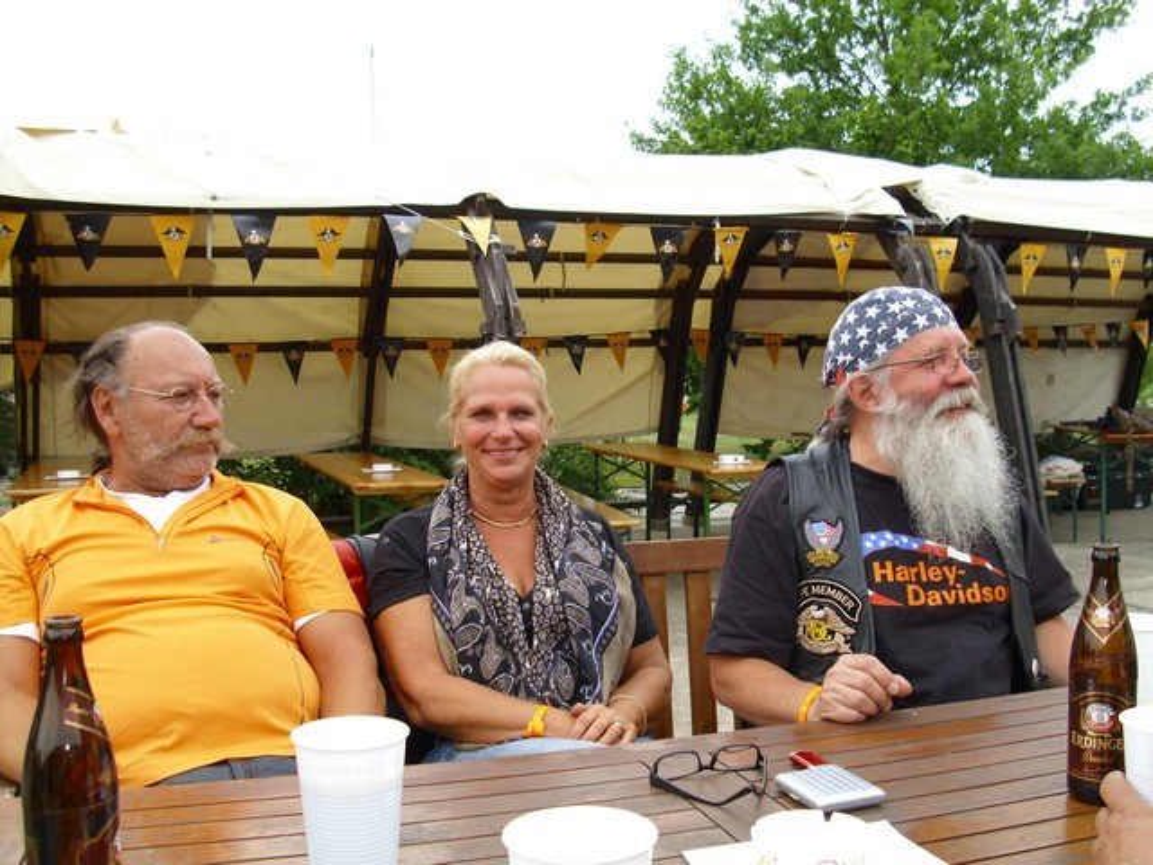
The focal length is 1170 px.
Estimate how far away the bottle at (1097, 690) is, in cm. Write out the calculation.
Edges: (1105, 543), (1100, 804)
Real span ~ 27.2 cm
Span in the image = sqrt((1105 - 1100)**2 + (804 - 543)**2) = 261 px
Distance from the camera = focal length * real span / span in the image = 1170 * 27.2 / 261 = 121.9 cm
